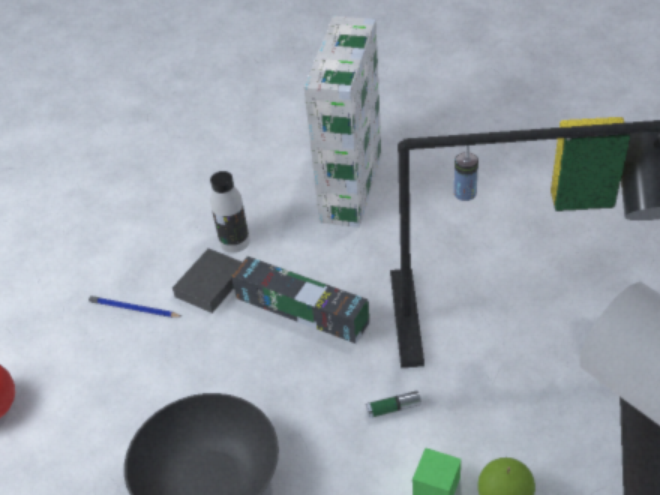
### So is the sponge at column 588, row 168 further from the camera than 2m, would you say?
no

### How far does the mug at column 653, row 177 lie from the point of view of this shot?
1.040m

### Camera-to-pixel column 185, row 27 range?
1.727m

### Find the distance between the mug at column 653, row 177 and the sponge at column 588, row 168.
0.074m

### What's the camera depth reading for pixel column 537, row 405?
1.113m

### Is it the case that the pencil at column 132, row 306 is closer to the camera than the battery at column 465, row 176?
no

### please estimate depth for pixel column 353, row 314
1.172m

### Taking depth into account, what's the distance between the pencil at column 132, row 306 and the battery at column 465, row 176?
0.497m

